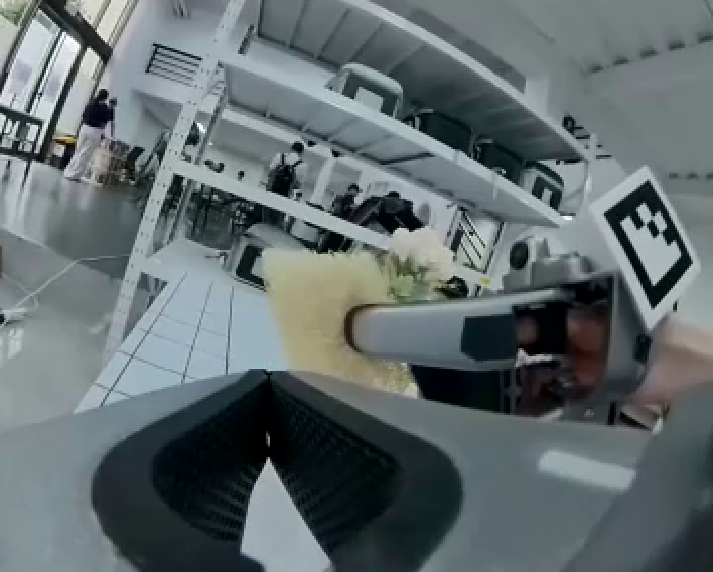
Ranking the point at column 498, row 97 and the point at column 534, row 69 by distance from the camera, which comes out farther? Tell me briefly.
The point at column 534, row 69, it's more distant.
Checking: how far is the point at column 7, row 218 from my camera right now? Tell me briefly.
It's about 1.07 m away.
Depth estimate for the point at column 488, row 111, please. Tell me briefly.
Looks like 1.45 m.
which one closer to camera, the point at column 83, row 15 or the point at column 89, row 73? Tell me briefly.
Pretty sure it's the point at column 83, row 15.
How far is the point at column 534, row 69 from the point at column 89, row 73? Tell me briefly.
Straight line: 6.55 m.
depth of the point at column 63, row 357
Tell me briefly.
That's 0.98 m.
What is the distance between the point at column 83, row 15 and the point at column 498, row 97, measured point to point? Tell me briefly.
Best guess: 5.92 m.
Let me check the distance from the point at column 63, row 357 to the point at column 488, row 111. Tell me briefly.
2.43 m
